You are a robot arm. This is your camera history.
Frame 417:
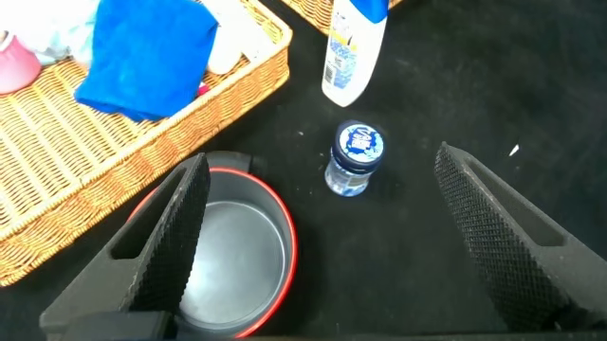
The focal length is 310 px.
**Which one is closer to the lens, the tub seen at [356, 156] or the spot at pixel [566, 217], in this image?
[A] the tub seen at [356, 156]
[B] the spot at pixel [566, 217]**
A

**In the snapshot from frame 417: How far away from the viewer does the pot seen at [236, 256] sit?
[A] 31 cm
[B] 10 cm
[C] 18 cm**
A

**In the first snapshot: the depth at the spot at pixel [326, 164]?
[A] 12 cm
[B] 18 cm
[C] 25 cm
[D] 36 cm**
D

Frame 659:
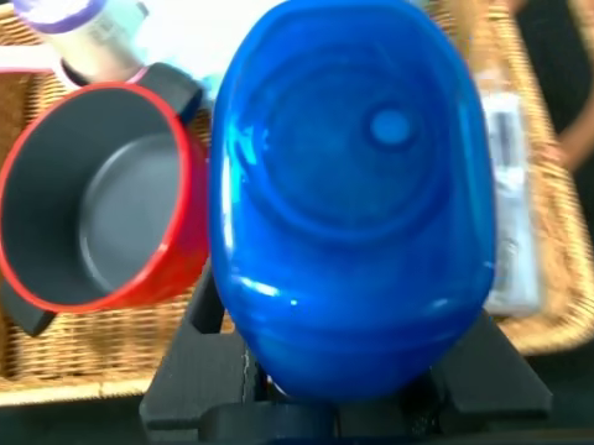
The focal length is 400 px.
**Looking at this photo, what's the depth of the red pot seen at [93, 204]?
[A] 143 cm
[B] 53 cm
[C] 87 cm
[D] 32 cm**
D

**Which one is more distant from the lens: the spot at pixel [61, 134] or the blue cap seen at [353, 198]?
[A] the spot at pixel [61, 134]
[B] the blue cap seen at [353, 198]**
A

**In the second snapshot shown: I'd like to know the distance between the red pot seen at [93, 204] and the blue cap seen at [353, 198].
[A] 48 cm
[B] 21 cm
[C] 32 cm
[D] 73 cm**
C

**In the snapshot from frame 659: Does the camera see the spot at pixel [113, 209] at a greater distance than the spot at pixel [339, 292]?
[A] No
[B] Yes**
B

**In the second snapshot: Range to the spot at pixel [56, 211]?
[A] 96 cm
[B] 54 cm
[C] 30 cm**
C

